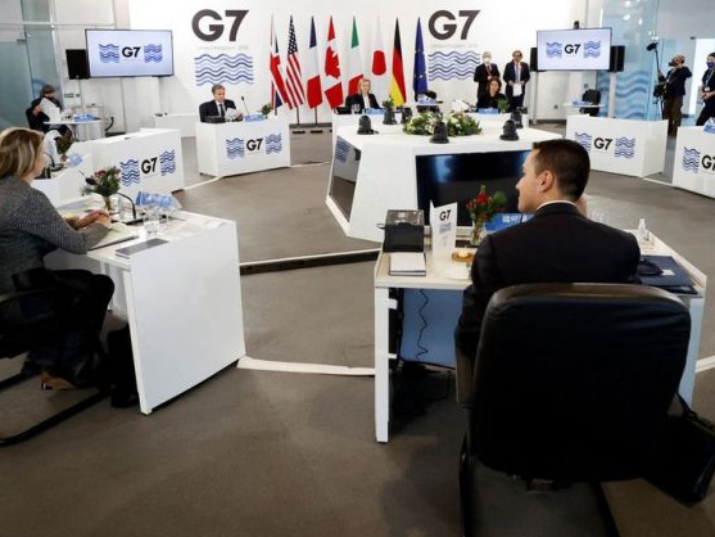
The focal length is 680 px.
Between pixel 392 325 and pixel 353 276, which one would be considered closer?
pixel 392 325

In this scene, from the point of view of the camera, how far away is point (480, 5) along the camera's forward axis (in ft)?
45.7

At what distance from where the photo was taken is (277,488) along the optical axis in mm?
2622

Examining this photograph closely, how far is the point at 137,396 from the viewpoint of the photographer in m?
3.27

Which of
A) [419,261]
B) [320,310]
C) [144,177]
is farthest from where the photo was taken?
[144,177]

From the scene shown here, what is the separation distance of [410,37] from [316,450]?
1239 centimetres

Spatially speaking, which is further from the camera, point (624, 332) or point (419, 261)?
point (419, 261)

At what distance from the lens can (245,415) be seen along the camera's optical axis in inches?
124

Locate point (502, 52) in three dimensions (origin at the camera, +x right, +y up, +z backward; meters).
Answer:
(3.03, 4.53, -14.28)

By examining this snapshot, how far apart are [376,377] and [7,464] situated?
5.14 feet

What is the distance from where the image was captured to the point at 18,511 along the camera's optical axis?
2.49 m

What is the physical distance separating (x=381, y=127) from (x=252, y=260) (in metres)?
2.51

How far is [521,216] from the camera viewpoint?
320 cm

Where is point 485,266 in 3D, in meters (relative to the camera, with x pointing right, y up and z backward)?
(0.38, 0.01, -2.02)

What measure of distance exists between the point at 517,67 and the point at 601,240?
11.4 m

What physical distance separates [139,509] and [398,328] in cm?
126

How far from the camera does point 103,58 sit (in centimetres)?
1112

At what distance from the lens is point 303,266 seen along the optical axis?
17.3 feet

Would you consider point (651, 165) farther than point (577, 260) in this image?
Yes

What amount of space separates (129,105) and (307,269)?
894 cm

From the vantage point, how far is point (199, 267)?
328cm

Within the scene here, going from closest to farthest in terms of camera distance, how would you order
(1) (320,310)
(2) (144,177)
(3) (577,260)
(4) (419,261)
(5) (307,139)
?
1. (3) (577,260)
2. (4) (419,261)
3. (1) (320,310)
4. (2) (144,177)
5. (5) (307,139)

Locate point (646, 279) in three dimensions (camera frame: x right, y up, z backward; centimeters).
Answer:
(109, -4, -261)
